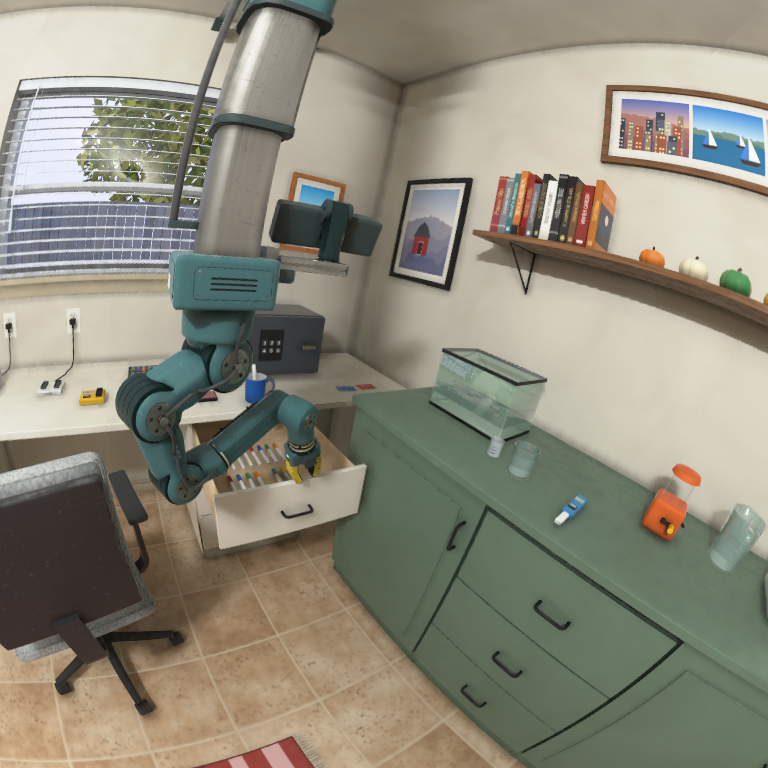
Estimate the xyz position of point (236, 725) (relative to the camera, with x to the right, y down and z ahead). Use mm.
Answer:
(-470, 1087, 673)

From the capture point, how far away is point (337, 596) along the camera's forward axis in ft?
4.32

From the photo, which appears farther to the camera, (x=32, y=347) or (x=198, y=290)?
(x=32, y=347)

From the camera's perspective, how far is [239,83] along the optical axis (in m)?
0.36

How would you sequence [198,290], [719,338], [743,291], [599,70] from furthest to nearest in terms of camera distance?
[599,70]
[719,338]
[743,291]
[198,290]

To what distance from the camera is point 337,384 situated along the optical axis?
158.0cm

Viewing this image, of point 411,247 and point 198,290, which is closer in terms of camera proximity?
point 198,290

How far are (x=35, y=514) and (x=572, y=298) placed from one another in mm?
1471

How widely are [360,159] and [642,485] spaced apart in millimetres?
1956

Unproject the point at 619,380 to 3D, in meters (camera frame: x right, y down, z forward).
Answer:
(0.746, -0.011, 0.946)

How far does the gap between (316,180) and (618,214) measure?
136.3cm

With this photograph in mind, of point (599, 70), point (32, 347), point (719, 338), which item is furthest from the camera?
point (32, 347)

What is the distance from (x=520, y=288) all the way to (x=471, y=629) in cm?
115.3

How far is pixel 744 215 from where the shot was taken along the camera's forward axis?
539 millimetres

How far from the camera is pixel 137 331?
1.32m

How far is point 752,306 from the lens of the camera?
47.7 cm

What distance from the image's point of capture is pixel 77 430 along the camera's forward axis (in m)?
0.80

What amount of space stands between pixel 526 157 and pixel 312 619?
6.593 feet

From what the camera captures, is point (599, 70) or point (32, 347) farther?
point (32, 347)

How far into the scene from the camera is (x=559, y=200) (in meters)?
0.88

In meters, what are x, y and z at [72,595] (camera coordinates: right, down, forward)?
(-0.612, 0.416, 0.408)

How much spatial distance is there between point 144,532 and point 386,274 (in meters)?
1.81

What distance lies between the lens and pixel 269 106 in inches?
15.78
